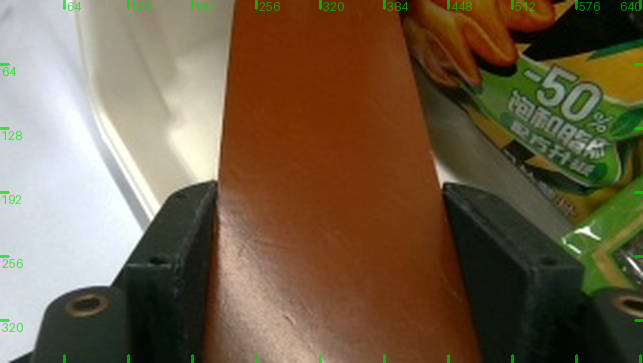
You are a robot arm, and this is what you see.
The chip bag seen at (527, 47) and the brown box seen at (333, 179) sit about 3.4 inches from each other.
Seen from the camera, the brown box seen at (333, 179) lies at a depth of 3.8 inches.
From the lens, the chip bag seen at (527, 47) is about 5.8 inches away.
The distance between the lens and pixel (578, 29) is 5.4 inches.
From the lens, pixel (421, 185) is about 3.9 inches away.
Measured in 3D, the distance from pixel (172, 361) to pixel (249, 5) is 4.4 inches.
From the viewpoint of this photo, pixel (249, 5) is 5.8 inches away.
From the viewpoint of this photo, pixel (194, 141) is 7.8 inches away.
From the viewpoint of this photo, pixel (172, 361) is 2.8 inches away.
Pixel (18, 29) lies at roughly 8.9 inches from the camera.
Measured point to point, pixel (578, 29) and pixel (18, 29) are 9.5 inches apart.
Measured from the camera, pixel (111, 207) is 7.2 inches away.
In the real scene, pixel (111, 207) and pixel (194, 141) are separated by 1.7 inches, point to point.
